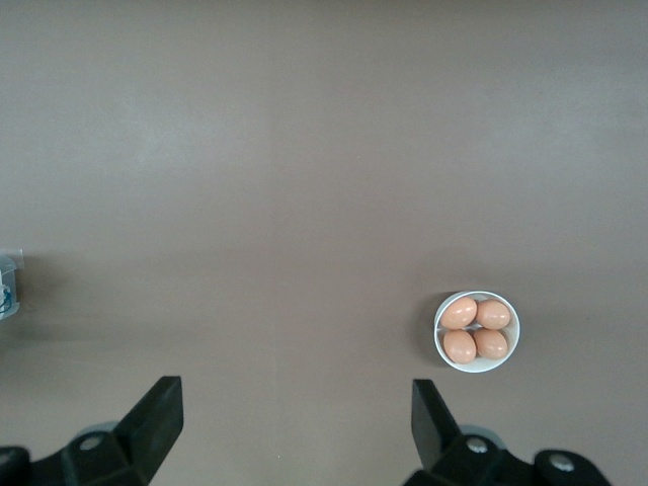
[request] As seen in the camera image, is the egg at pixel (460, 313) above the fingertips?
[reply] yes
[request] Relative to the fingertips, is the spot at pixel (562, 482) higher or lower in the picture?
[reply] lower
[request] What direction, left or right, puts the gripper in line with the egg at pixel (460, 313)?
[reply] right
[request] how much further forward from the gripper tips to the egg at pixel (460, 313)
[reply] 0.368m
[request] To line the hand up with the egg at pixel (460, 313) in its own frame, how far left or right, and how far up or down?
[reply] right: 0.199m, down: 0.078m
